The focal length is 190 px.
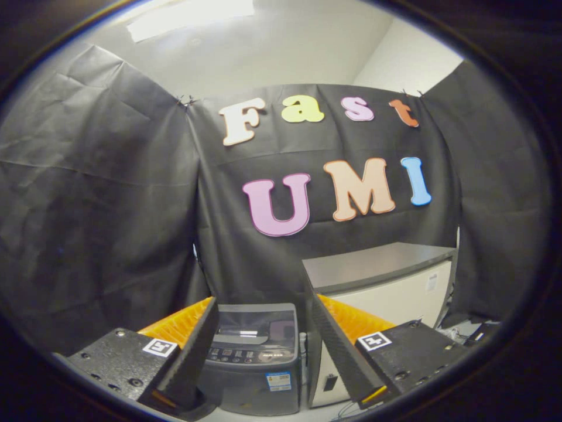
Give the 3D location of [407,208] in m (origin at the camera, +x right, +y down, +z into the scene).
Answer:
(0.583, -0.021, 0.748)

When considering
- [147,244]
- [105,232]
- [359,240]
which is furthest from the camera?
[359,240]

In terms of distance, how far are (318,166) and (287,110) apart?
14.99 inches

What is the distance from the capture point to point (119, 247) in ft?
1.326

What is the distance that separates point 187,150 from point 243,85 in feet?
2.369

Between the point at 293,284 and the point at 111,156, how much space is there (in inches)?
33.85

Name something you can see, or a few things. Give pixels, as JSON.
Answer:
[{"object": "white cabinet", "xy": [390, 293]}, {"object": "small dark grey washing machine", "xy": [254, 357]}]

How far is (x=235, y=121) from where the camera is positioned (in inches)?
32.57

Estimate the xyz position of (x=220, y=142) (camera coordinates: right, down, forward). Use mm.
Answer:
(-275, -371, 819)

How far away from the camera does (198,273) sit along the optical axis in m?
0.723

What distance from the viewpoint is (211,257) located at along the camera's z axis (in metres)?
0.735

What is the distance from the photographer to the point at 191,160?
2.553 ft

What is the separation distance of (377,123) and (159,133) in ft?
3.401

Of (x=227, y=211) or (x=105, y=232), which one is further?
(x=227, y=211)

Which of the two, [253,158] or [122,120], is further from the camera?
[253,158]

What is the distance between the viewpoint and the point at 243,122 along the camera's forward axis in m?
0.824

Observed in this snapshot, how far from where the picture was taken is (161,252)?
1.851ft

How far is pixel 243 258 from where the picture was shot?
2.430 feet
